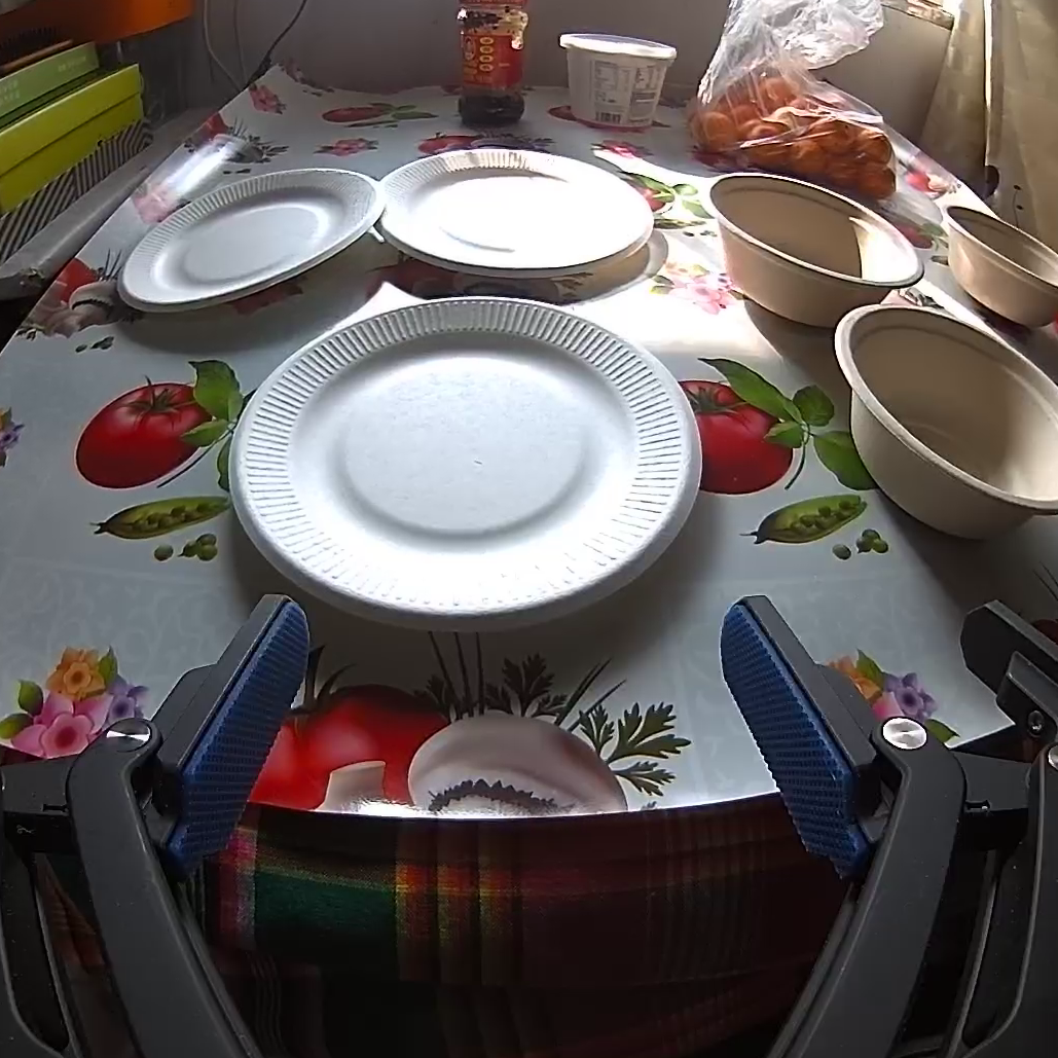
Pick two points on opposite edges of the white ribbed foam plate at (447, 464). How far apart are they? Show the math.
Physical span ~ 16.9 cm
Edge pixels: (234, 463), (698, 463)
Span in the image = 698 - 234 = 464 px
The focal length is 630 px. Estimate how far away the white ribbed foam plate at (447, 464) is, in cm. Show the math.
Distance = focal length * physical span / span in the image = 630 * 16.9 / 464 = 22.9 cm
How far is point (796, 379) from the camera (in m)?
0.28
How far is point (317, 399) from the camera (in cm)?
25.6
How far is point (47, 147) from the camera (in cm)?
42.5
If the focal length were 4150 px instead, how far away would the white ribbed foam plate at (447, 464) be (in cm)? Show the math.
Distance = focal length * physical span / span in the image = 4150 * 16.9 / 464 = 151.2 cm
